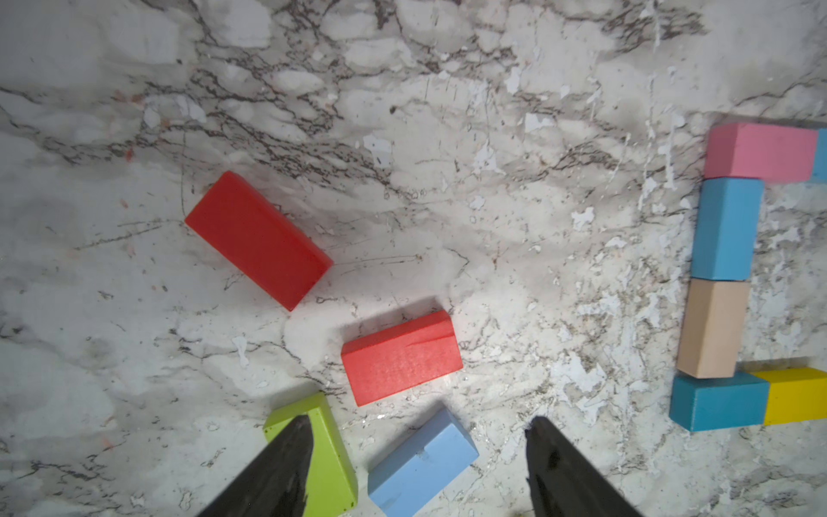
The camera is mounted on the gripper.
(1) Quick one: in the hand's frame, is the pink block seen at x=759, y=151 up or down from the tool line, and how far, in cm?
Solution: 7 centimeters up
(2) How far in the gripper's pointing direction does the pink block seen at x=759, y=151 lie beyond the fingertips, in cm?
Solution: 12 centimeters
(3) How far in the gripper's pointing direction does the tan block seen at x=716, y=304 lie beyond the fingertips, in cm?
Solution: 9 centimeters
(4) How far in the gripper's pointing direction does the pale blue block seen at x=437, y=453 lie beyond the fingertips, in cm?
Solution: 4 centimeters
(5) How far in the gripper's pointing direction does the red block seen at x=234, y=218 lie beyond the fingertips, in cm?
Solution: 7 centimeters
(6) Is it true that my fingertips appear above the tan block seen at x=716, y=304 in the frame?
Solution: no
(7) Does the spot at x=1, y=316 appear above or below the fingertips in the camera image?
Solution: above
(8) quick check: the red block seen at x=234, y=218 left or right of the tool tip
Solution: left
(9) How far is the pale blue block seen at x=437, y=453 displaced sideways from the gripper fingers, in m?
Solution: 0.01 meters to the right
